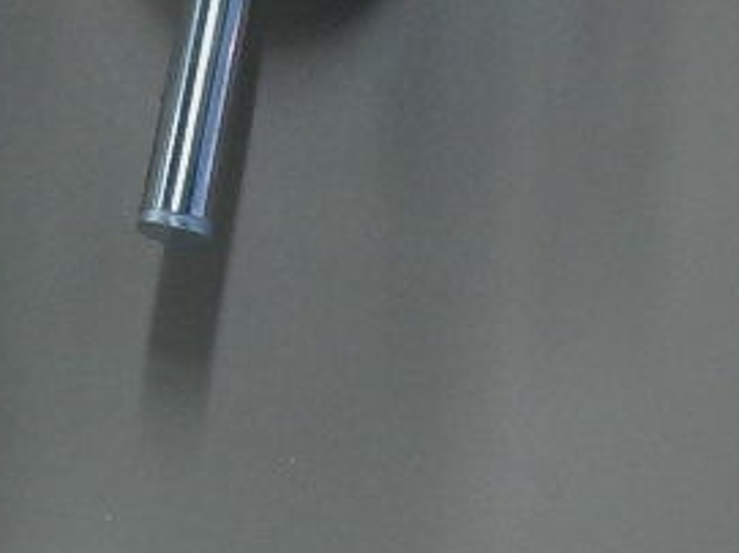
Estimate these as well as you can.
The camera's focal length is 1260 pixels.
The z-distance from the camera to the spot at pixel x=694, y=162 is 0.383 m.
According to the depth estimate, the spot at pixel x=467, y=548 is 0.360 m from the camera.
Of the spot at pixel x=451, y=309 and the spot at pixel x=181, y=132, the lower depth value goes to the spot at pixel x=181, y=132.
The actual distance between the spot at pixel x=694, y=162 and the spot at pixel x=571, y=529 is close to 0.116 m.
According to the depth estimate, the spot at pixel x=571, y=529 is 0.364 m from the camera.
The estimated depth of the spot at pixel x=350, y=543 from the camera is 0.356 m.
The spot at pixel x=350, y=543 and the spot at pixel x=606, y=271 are 0.110 m apart.
